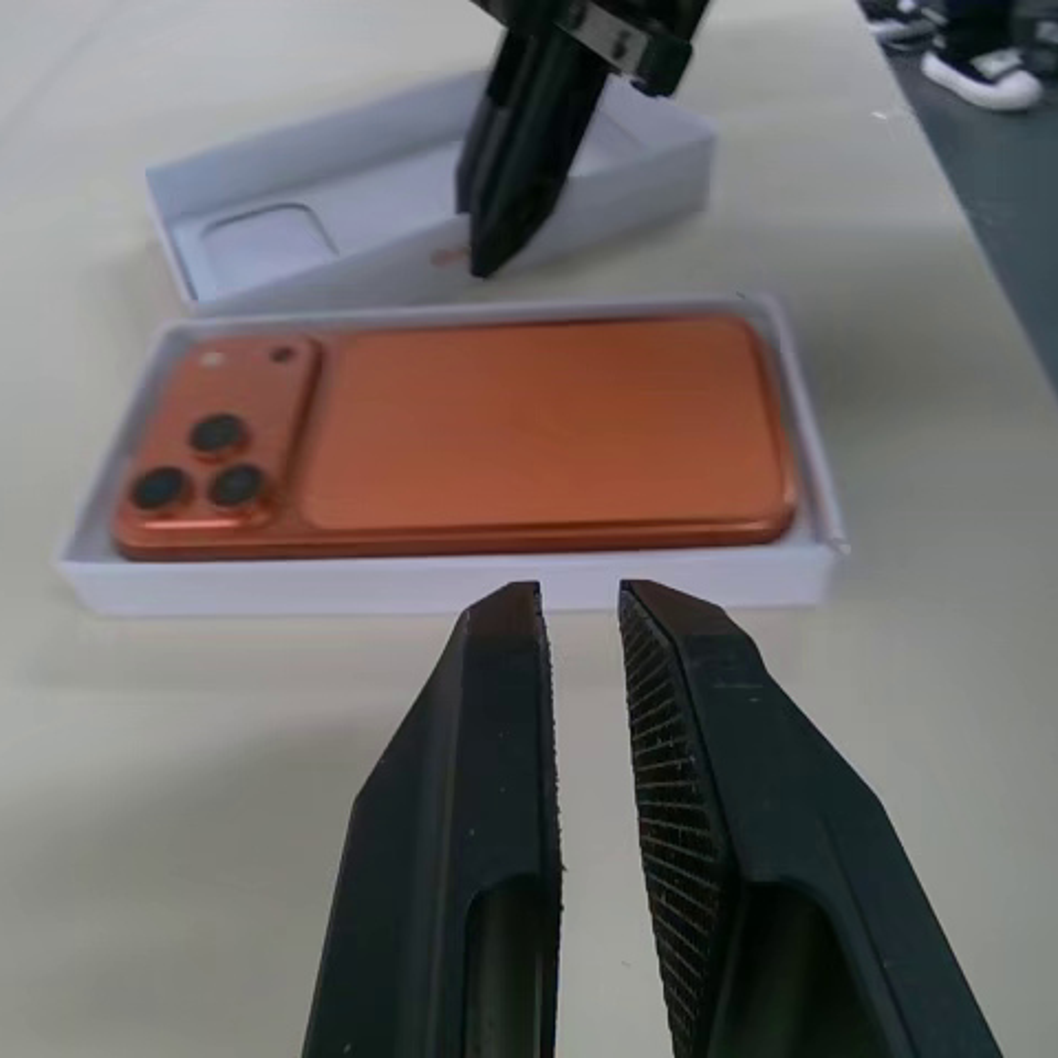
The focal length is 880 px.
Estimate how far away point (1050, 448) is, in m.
0.224
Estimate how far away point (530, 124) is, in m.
0.235
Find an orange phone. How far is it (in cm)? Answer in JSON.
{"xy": [325, 419], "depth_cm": 22.2}
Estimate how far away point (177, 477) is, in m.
0.208
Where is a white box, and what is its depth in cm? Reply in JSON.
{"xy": [790, 571], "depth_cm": 19.6}
